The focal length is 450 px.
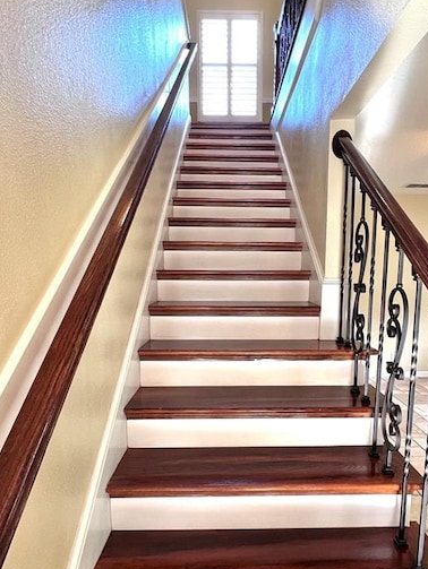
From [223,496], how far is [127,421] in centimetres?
48

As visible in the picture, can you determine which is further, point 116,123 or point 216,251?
point 216,251

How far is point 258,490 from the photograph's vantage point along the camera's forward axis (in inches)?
54.7

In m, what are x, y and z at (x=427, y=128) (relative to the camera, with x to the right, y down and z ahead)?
(1.28, -0.92, 2.70)

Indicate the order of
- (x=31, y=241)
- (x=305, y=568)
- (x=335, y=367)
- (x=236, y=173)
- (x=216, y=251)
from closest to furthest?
(x=31, y=241), (x=305, y=568), (x=335, y=367), (x=216, y=251), (x=236, y=173)

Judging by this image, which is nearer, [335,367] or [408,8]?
[408,8]

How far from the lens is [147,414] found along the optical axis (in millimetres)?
1670

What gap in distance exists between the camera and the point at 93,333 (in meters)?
1.39

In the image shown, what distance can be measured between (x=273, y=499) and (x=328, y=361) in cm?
75

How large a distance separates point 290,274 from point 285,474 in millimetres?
1366

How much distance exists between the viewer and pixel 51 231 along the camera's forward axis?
1.10m

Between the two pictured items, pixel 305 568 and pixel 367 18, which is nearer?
pixel 305 568

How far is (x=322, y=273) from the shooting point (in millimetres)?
2379

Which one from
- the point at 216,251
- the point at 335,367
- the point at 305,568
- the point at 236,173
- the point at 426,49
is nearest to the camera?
the point at 305,568

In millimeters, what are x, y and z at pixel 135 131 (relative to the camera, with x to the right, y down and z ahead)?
(-342, -664, 2059)

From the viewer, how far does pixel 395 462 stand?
5.01 ft

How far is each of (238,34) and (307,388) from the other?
6.43 meters

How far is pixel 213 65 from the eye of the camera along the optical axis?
271 inches

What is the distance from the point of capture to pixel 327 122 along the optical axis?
233 centimetres

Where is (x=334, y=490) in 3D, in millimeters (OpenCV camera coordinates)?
(394, 675, 1383)

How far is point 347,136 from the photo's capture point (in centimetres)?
212

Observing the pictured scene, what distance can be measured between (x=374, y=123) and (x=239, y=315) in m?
1.31

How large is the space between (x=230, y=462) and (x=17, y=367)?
3.10 feet
